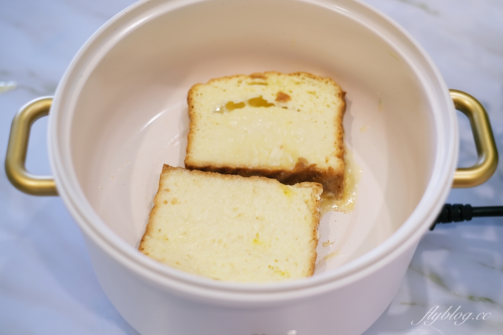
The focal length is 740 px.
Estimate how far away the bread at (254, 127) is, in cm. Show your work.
Endpoints: (187, 135), (343, 134)
Actual size ≈ 11.7 cm
Size in the image = √((343 − 187)² + (135 − 134)²) = 156 px
Depth = focal length × actual size ÷ size in the image = 740 × 11.7 ÷ 156 = 55.5 cm
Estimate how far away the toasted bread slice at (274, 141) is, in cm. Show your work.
Endpoints: (187, 135), (343, 135)
Actual size ≈ 11.7 cm
Size in the image = 343 − 187 = 156 px
Depth = focal length × actual size ÷ size in the image = 740 × 11.7 ÷ 156 = 55.5 cm
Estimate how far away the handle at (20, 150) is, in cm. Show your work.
Endpoints: (36, 98), (41, 195)
Actual size ≈ 6.5 cm
Size in the image = √((41 − 36)² + (195 − 98)²) = 97 px
Depth = focal length × actual size ÷ size in the image = 740 × 6.5 ÷ 97 = 49.6 cm
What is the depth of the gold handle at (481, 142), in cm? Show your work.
Endpoints: (467, 93), (470, 187)
Actual size ≈ 6.4 cm
Size in the image = √((470 − 467)² + (187 − 93)²) = 94 px
Depth = focal length × actual size ÷ size in the image = 740 × 6.4 ÷ 94 = 50.4 cm
